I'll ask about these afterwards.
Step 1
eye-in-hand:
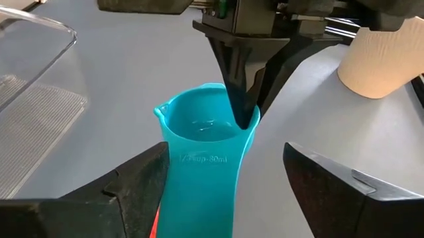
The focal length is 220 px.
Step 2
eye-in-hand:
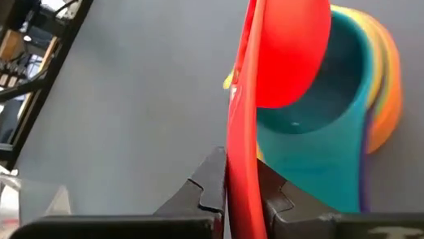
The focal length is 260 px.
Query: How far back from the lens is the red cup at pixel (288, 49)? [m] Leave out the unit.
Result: 0.100
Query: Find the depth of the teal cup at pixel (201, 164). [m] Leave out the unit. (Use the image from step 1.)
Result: 0.113
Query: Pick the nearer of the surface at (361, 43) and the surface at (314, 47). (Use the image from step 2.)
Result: surface at (314, 47)
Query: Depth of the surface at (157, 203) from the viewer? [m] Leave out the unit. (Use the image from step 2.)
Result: 0.290
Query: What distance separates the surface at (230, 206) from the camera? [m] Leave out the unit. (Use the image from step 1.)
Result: 0.108
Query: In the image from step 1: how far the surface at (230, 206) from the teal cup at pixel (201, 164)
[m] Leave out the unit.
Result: 0.026
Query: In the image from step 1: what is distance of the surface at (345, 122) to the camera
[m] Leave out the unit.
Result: 0.332
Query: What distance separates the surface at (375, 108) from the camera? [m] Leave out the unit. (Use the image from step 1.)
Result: 0.357
